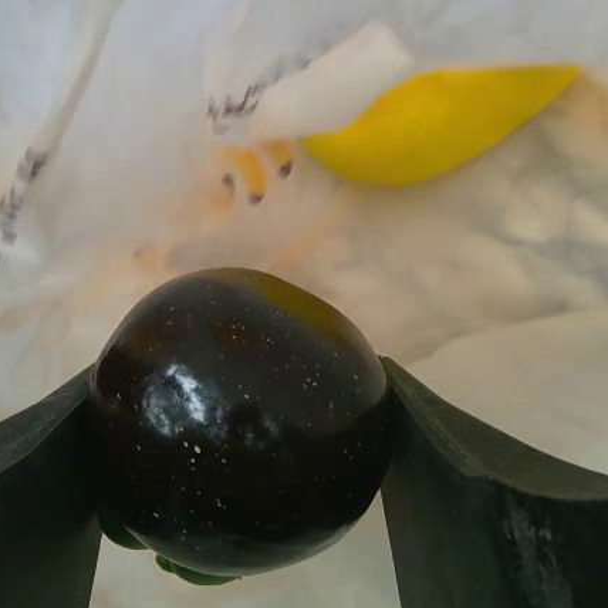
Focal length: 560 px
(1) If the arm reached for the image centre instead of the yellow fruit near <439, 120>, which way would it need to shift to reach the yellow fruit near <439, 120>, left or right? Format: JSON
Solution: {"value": "right"}
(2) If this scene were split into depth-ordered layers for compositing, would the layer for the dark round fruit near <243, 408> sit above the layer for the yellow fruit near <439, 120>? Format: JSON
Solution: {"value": "yes"}
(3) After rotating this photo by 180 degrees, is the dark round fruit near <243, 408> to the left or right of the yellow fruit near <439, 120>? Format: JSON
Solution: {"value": "right"}
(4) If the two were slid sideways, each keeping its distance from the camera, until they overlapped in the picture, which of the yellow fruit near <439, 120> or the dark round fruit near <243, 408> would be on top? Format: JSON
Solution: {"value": "the dark round fruit"}
